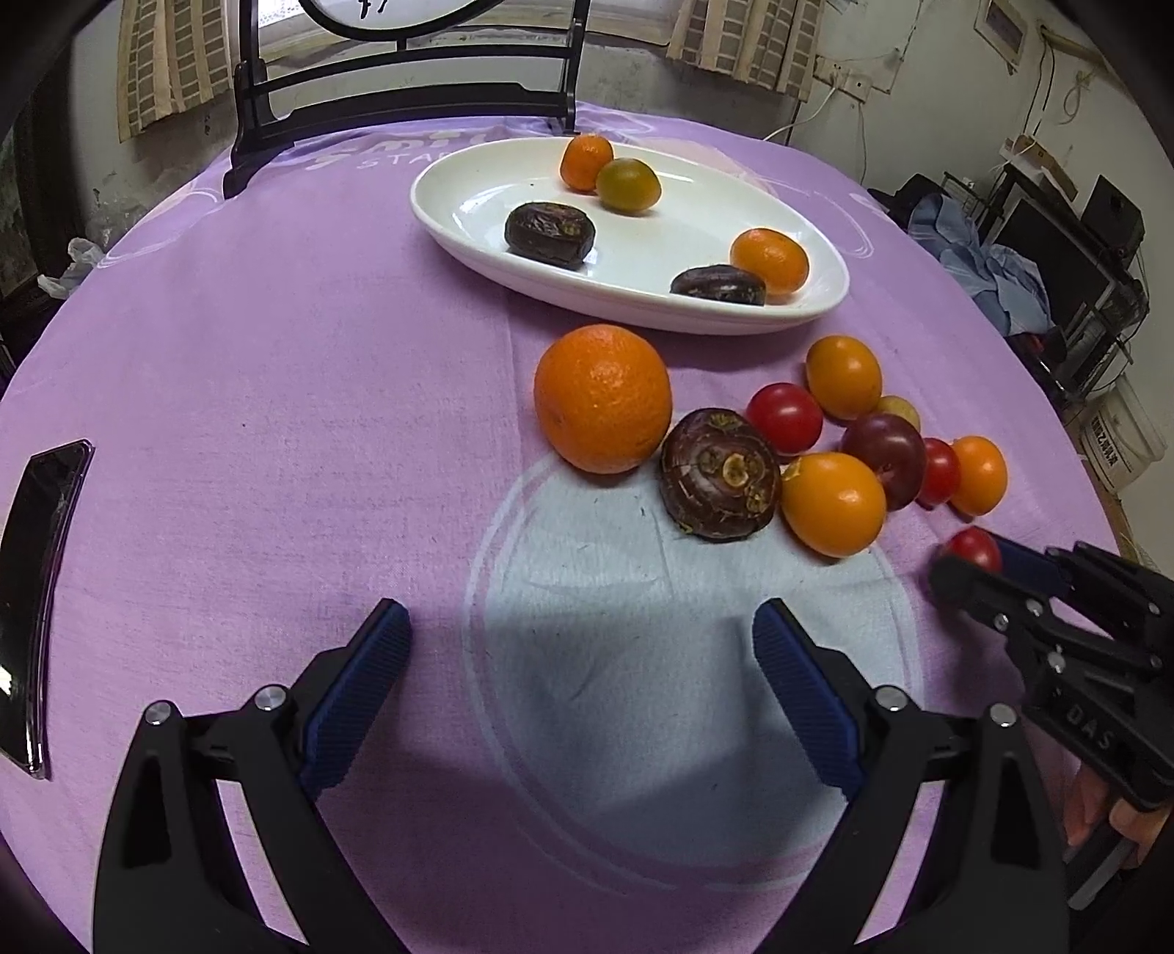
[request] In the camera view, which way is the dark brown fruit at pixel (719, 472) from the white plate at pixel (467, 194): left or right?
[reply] right
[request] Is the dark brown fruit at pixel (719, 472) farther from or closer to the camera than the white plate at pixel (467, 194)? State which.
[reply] closer
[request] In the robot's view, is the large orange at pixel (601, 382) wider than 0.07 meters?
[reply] No.
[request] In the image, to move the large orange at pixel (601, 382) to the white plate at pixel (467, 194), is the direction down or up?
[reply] up
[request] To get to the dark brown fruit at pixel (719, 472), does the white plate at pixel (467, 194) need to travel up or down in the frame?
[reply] down
